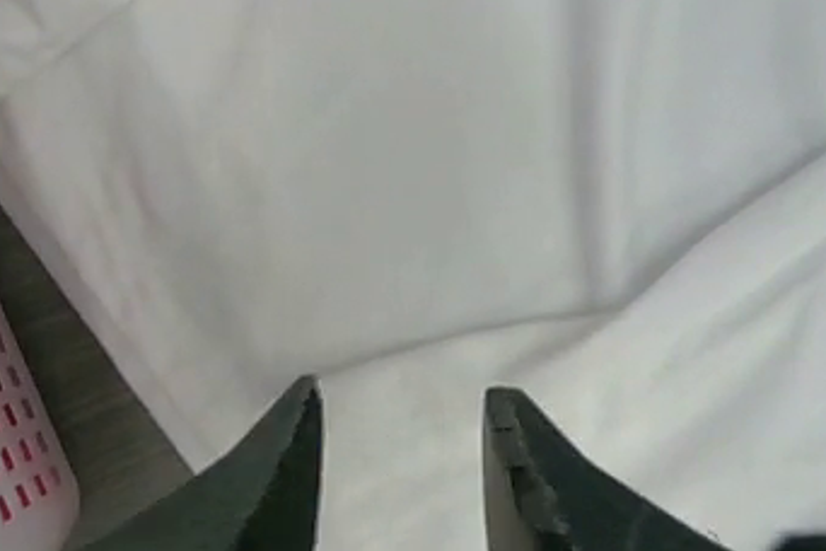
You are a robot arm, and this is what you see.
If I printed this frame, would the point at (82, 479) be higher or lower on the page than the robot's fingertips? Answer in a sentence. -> The point at (82, 479) is lower in the frame.
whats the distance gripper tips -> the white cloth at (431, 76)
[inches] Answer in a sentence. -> Distance from the claw tips to the white cloth at (431, 76) is estimated at 5.5 inches.
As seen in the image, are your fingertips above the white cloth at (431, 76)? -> No.
